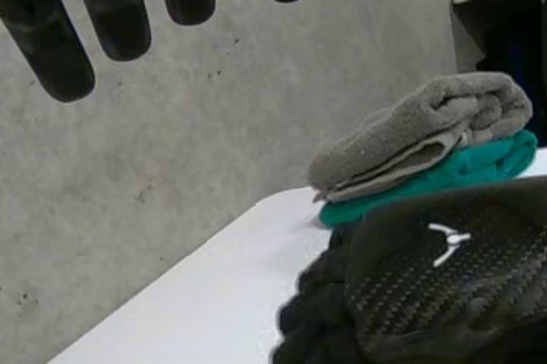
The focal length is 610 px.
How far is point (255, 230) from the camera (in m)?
0.849
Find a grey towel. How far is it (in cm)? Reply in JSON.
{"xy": [475, 107], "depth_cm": 61.1}
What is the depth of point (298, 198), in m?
0.918
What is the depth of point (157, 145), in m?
0.830
